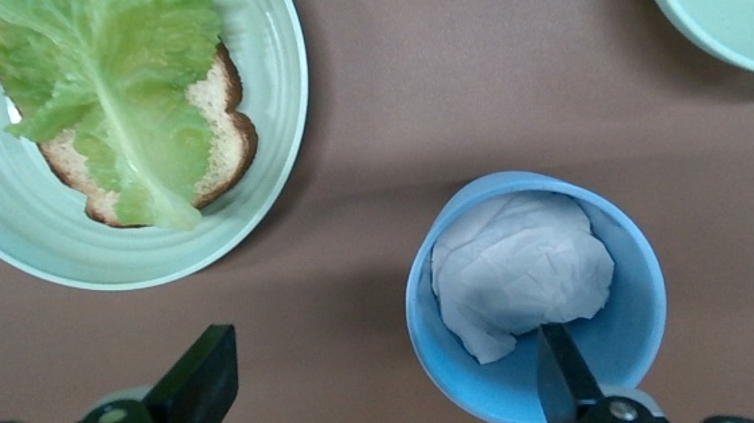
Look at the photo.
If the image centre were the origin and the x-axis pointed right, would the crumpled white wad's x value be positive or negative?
Positive.

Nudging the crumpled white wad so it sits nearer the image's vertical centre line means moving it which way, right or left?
Left.

